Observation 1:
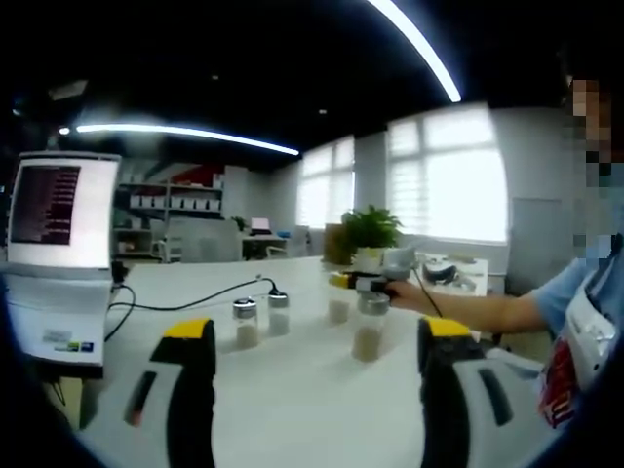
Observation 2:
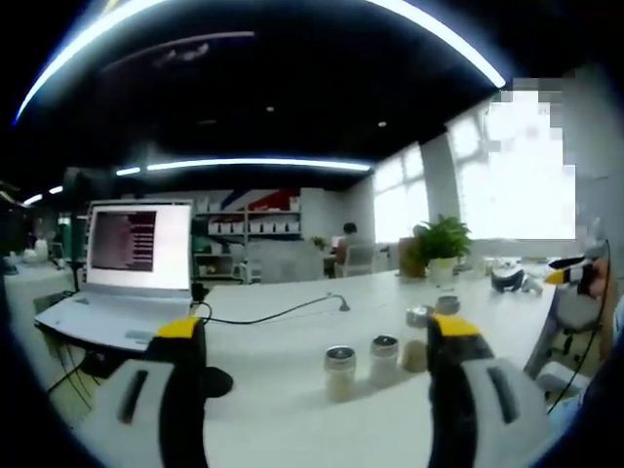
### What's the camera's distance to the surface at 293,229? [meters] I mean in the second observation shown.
Estimated at 5.49 m.

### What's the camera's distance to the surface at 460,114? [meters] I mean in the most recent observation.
Close to 2.03 m.

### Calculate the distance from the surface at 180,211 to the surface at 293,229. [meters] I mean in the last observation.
approx 5.06 m

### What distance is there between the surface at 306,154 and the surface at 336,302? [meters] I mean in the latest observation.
They're about 3.72 m apart.

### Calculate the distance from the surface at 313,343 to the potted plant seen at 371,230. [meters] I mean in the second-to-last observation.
Best guess: 0.82 m.

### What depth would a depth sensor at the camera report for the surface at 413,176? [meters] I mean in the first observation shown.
Looks like 2.51 m.

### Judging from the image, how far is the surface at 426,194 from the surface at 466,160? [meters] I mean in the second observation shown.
About 0.99 m, straight-line.

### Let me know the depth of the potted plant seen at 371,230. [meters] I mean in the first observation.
Close to 1.10 m.

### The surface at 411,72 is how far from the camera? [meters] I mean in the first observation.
It's roughly 1.74 m from the lens.

